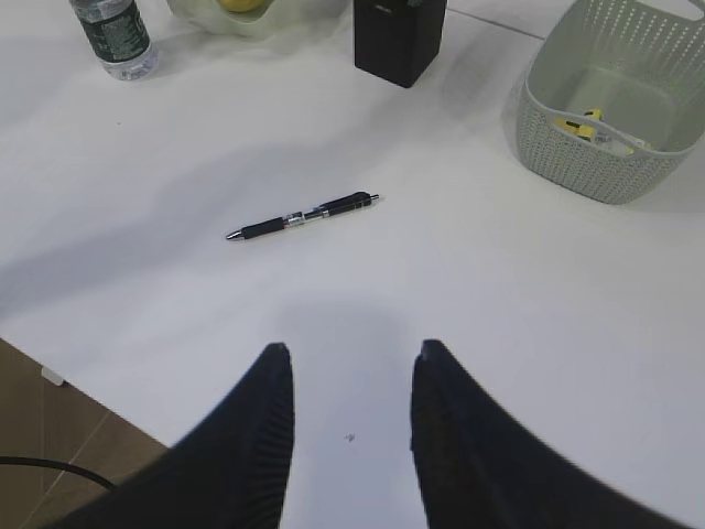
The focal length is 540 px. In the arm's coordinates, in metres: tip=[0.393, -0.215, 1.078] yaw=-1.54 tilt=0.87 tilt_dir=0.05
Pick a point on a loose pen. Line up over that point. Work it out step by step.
Loose pen: pixel (302, 216)
Where the gripper would land: (356, 456)
Gap right in the picture ≈ -0.047 m
Gap up in the picture ≈ 0.210 m
Picture right, in the arm's axes = (cos(yaw), sin(yaw)) = (cos(-1.54), sin(-1.54)) = (0.031, -1.000)
Picture up, in the arm's axes = (-sin(yaw), cos(yaw)) = (1.000, 0.031)
Move = gap right × picture right + gap up × picture up = -0.047 × (0.031, -1.000) + 0.210 × (1.000, 0.031) = (0.209, 0.054) m
Target = tip + move = (0.393, -0.215) + (0.209, 0.054) = (0.602, -0.161) m
Length of the move = √(0.209² + 0.054²) = 0.216 m
Lined up before the move (within 0.02 m)? 0.216 ≥ 0.02, so no
